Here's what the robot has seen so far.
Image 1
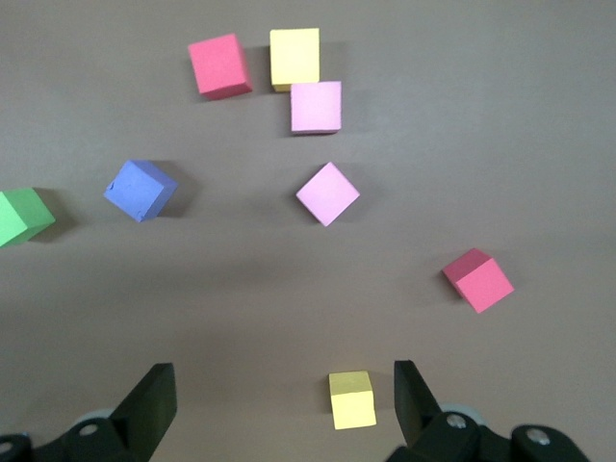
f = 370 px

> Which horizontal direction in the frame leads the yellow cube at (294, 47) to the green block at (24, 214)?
Left.
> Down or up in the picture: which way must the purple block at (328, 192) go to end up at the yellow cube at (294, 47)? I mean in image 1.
Up.
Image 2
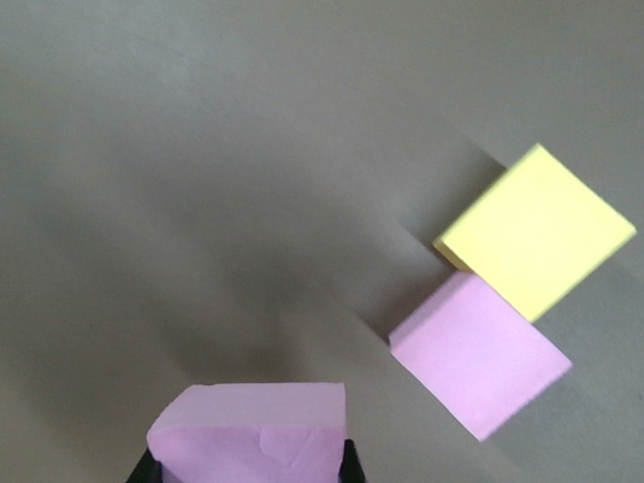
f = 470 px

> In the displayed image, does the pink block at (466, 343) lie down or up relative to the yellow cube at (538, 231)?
Down.
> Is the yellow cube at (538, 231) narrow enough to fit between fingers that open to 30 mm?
No.
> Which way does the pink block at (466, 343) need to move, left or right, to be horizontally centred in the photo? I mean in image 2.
Left.
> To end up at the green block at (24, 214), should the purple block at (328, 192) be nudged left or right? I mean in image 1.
Left.
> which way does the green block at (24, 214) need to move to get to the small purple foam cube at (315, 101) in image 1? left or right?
Right.
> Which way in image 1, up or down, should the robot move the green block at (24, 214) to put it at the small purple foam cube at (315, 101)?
Up.
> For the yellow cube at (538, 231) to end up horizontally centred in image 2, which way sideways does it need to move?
Left.
